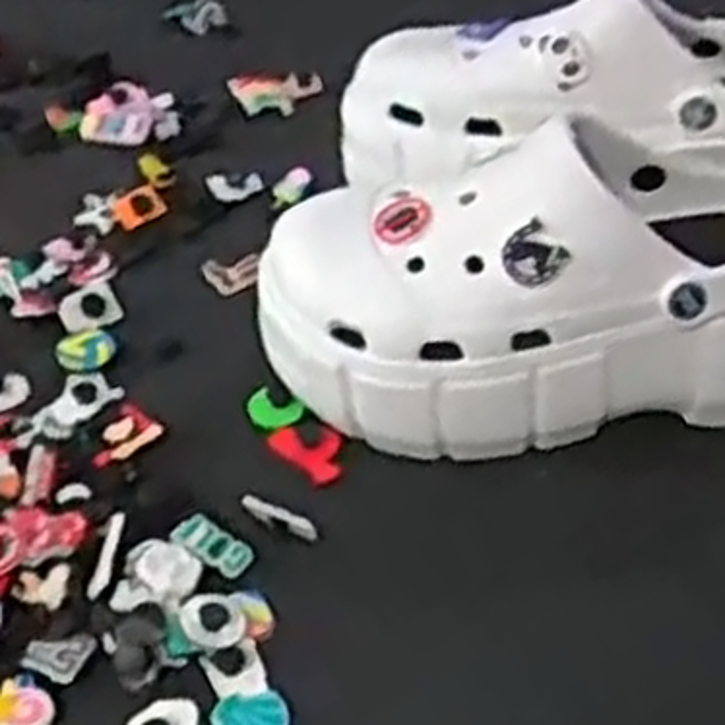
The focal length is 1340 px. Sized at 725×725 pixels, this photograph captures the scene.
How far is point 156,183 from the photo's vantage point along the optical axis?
71.2cm

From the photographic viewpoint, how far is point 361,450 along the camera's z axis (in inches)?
22.54

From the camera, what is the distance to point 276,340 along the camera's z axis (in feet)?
1.865

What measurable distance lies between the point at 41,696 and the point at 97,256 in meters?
0.254

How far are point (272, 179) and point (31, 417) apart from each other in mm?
199

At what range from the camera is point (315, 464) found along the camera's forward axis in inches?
22.29

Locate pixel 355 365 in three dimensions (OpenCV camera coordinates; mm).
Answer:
(-2, 2, 543)

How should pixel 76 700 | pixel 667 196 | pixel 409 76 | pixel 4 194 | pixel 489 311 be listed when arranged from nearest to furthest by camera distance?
pixel 76 700 < pixel 489 311 < pixel 667 196 < pixel 409 76 < pixel 4 194

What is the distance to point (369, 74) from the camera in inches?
25.85

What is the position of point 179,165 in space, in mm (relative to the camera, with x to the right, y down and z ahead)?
(-96, -103, 723)

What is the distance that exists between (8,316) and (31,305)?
12mm

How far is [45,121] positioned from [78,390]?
8.84 inches

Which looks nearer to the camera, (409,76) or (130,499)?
(130,499)

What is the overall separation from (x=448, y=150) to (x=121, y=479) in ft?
0.706

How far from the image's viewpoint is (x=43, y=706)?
47.6cm

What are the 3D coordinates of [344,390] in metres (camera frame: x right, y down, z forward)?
(-0.007, 0.012, 0.549)

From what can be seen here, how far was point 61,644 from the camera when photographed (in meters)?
0.492

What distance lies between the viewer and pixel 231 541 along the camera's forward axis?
52.6 centimetres

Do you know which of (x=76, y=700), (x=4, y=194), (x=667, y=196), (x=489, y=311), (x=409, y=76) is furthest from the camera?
(x=4, y=194)

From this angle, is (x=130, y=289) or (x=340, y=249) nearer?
(x=340, y=249)

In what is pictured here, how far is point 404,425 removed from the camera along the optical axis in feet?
1.805

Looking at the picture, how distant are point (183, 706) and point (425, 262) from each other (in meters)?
0.193

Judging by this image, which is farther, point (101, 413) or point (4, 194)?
point (4, 194)
